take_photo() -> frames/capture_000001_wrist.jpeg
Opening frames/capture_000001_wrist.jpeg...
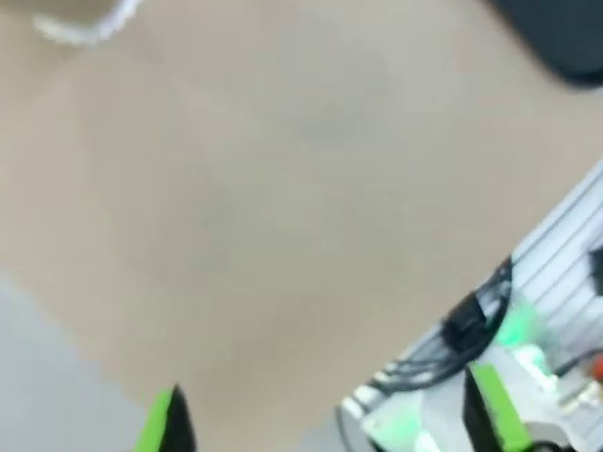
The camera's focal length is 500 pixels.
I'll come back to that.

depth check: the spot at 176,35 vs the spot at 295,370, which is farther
Of the spot at 176,35 and the spot at 295,370, the more distant from the viewpoint is the spot at 295,370.
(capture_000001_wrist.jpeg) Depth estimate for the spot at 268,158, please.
The range from the camera to the spot at 268,158 is 35.9 centimeters.
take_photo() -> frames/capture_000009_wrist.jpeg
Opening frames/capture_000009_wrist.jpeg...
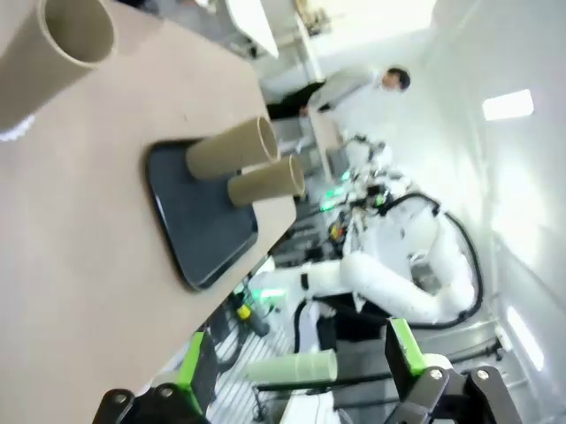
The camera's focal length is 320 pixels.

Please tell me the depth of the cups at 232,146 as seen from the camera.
From the lens, the cups at 232,146 are about 53.8 centimeters away.
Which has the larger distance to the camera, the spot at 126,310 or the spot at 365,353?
Seen from the camera, of the spot at 126,310 and the spot at 365,353 the further one is the spot at 365,353.
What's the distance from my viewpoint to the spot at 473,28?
By my estimate, the spot at 473,28 is 256.1 centimeters from the camera.
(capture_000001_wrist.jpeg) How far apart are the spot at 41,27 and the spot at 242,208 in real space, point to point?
Straight-line distance, the spot at 41,27 to the spot at 242,208: 21.1 centimeters.
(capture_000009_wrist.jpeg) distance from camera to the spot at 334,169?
In camera coordinates, the spot at 334,169 has a depth of 245.6 centimeters.
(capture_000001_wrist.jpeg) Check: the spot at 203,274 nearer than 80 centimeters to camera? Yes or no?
Yes.
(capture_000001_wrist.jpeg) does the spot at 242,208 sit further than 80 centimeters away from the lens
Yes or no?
No.
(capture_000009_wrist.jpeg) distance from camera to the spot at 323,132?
The spot at 323,132 sits 243.2 centimeters from the camera.
